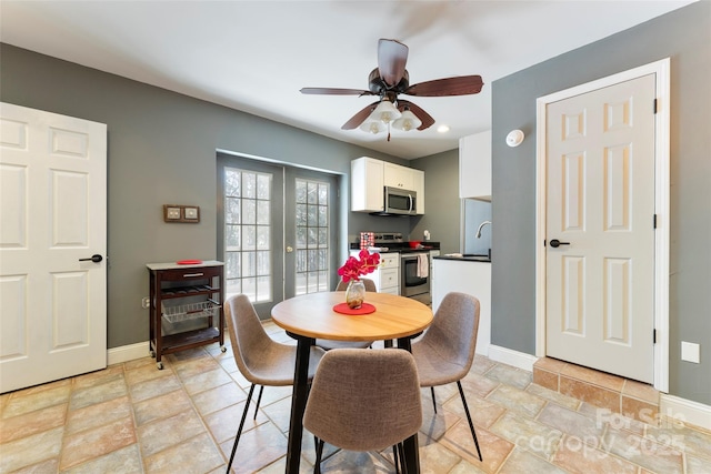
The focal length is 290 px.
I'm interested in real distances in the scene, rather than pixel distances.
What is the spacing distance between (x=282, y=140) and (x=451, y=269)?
253cm

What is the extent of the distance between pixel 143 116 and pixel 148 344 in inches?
83.5

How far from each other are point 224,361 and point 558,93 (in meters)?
3.55

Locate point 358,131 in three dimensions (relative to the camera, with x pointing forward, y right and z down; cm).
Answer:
(390, 4, -143)

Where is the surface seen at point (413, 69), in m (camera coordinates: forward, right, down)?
(2.43, 0.49, -1.42)

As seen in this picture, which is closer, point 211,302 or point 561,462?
point 561,462

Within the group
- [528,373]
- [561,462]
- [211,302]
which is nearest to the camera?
[561,462]

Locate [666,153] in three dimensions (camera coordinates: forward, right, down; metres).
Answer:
(1.79, 1.94, -0.52)

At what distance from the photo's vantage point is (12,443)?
1561 millimetres

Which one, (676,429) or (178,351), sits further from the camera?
(178,351)

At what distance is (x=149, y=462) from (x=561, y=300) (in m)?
2.82

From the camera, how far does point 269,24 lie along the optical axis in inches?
75.5

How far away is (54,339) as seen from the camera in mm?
2211

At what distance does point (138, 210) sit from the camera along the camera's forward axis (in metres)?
2.63

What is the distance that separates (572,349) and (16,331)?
4121mm

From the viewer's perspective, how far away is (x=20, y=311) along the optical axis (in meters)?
2.10

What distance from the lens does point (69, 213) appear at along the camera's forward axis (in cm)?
226

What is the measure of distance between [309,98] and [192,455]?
2.96 metres

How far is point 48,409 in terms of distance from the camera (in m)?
1.86

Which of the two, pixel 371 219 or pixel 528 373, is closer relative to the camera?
pixel 528 373

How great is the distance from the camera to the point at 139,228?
2.63 m

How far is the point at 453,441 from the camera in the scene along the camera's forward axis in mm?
1576

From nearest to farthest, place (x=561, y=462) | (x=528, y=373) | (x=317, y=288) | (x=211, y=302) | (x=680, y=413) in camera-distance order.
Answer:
1. (x=561, y=462)
2. (x=680, y=413)
3. (x=528, y=373)
4. (x=211, y=302)
5. (x=317, y=288)
